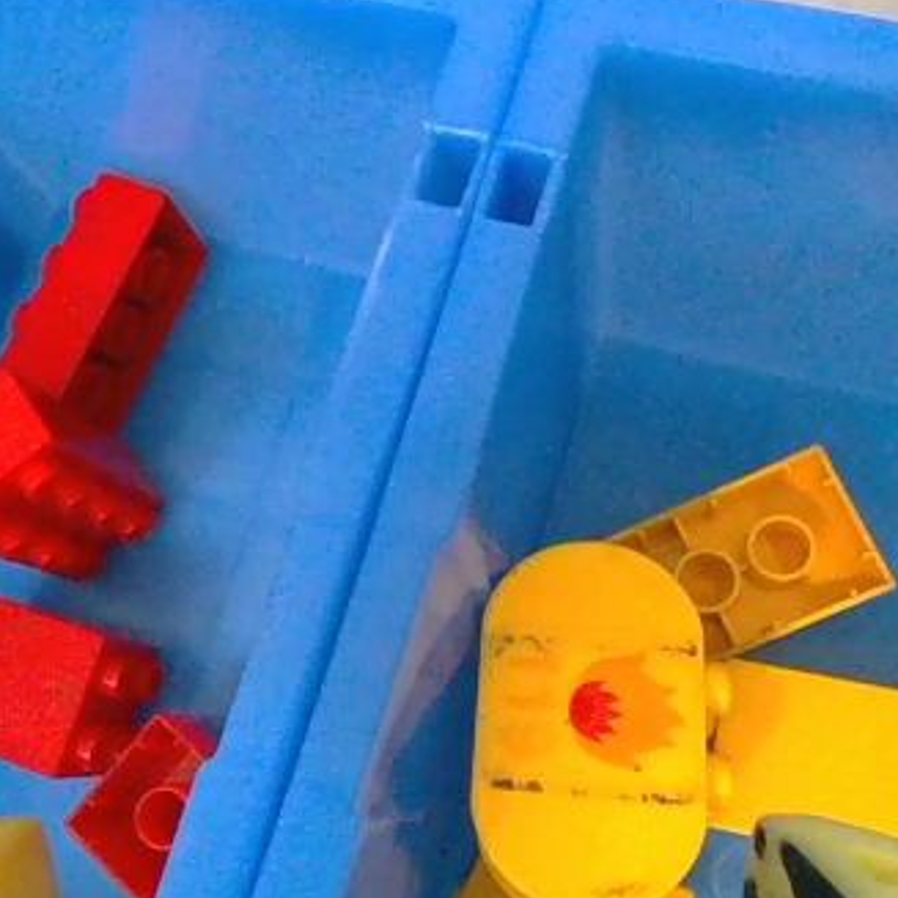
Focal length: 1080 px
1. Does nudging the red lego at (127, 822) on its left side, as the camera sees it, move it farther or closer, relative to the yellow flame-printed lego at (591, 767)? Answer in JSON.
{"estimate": "closer"}
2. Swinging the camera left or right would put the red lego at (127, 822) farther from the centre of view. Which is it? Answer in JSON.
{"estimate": "right"}
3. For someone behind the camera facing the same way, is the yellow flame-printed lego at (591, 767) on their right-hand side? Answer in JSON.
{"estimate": "yes"}
